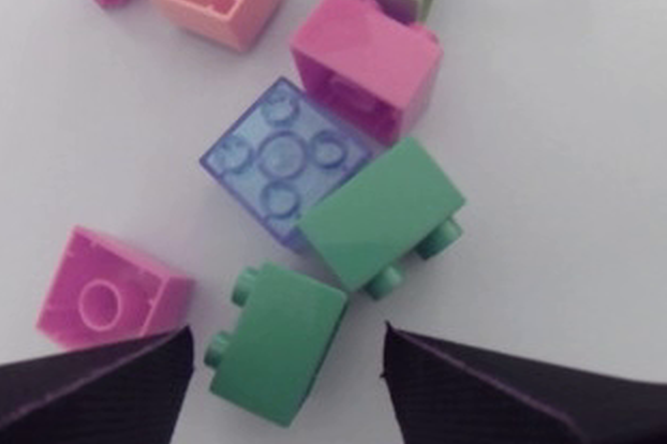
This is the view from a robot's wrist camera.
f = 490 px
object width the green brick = 2 cm.
